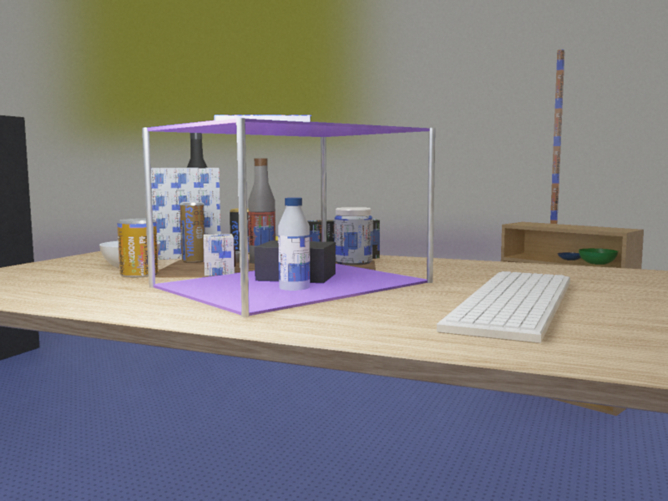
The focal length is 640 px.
- The keyboard located at (508, 308) and the can located at (134, 248): distance? A rough figure will do.
- about 71 centimeters
- Could you figure out which of the keyboard located at (508, 308) and the can located at (134, 248) is farther away?
- the can
- Say whether the jar located at (353, 235) is located less than 300 centimeters from the camera that shot this.
- yep
- Of the surface at (619, 412) and the bottle located at (294, 247), which has the smaller depth?
- the bottle located at (294, 247)
